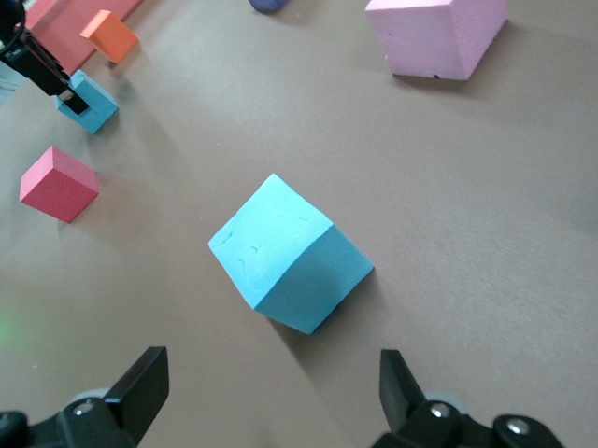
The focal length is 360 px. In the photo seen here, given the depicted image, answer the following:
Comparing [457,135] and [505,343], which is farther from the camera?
[457,135]

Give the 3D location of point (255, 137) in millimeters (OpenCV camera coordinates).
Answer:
(-44, -85, 351)

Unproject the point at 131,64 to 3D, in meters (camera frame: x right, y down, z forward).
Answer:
(-0.297, -0.281, 0.627)

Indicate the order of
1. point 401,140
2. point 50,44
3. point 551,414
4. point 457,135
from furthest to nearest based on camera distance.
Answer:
point 50,44 → point 401,140 → point 457,135 → point 551,414

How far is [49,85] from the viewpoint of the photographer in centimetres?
49.4

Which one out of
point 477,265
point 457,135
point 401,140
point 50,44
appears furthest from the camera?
point 50,44

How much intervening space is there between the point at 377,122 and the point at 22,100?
103.8 centimetres

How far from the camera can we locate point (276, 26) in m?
0.431

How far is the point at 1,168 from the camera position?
74.2 centimetres

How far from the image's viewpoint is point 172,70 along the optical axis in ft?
1.727

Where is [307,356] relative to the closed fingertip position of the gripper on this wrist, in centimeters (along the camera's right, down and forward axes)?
(1.5, 2.0, 5.7)

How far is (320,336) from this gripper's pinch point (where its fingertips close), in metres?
0.064

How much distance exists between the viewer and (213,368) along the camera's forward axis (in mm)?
252

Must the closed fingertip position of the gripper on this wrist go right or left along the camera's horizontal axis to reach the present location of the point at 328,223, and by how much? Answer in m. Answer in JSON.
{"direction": "right", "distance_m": 0.024}

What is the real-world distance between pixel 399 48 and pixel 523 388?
0.762ft

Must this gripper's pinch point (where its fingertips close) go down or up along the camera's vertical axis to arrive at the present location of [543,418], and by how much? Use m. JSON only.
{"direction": "down", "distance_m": 0.023}

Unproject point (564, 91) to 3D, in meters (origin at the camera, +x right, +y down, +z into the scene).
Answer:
(0.159, -0.081, 0.216)

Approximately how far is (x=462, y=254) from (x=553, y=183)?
0.062 m

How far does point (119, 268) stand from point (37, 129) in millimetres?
570

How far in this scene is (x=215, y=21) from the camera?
0.528 m

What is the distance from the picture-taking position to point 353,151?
27.9 centimetres

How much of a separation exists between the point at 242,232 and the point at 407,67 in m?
0.187

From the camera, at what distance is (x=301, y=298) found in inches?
7.77

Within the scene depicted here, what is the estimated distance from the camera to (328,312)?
22.0cm

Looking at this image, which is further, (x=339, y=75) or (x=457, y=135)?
(x=339, y=75)

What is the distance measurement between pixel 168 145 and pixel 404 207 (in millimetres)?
309

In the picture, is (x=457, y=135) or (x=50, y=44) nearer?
(x=457, y=135)
